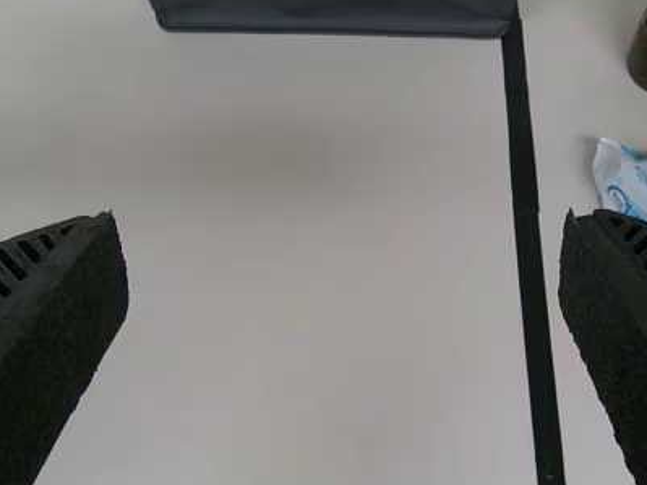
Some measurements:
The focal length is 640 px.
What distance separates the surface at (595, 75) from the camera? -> 51 cm.
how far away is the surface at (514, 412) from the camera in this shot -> 42 cm.
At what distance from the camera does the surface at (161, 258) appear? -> 47 cm.
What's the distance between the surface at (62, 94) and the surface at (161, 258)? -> 17 cm.
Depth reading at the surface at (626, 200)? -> 42 cm.
